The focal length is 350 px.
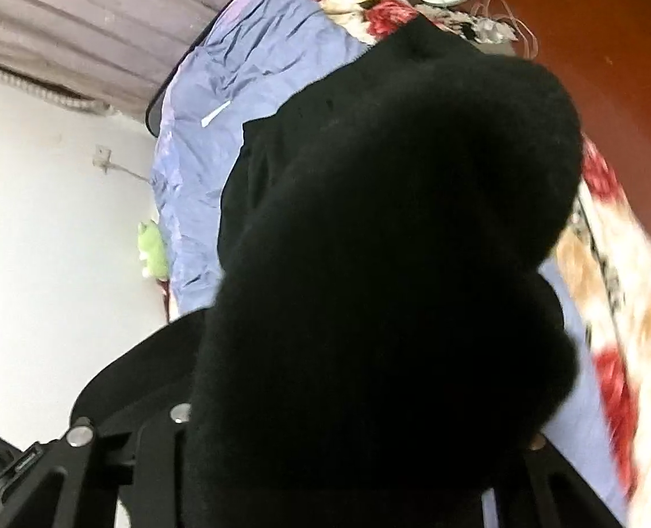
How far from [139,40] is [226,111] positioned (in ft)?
2.335

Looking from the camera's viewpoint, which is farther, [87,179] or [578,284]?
[87,179]

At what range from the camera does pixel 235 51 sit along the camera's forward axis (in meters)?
1.055

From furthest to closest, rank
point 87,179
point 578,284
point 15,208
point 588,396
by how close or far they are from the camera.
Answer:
1. point 87,179
2. point 15,208
3. point 578,284
4. point 588,396

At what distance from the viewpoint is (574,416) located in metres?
0.321

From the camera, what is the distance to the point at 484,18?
1.022m

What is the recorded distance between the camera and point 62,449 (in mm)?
58

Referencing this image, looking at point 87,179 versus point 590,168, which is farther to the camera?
point 87,179

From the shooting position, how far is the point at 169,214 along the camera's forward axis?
3.585 feet

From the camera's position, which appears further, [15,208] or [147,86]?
[147,86]

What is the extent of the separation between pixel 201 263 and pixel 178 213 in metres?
0.275

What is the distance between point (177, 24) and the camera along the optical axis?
45.95 inches

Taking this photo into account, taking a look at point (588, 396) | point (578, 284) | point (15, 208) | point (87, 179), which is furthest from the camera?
point (87, 179)

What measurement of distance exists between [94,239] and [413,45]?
1.174 meters

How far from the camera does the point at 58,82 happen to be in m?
1.105

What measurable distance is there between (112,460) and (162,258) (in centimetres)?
120.7

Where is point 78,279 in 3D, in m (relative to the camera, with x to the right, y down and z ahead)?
(-0.802, 0.052, 0.948)

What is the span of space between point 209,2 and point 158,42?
0.944 feet

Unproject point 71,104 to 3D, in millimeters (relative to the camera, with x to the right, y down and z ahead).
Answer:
(-1173, -749, 1206)

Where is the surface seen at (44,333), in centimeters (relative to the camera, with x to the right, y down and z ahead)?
(-80.1, 20.4, 76.4)

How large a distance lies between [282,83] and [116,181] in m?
0.875

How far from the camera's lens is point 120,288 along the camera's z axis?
3.518 feet

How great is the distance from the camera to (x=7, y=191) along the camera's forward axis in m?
0.829
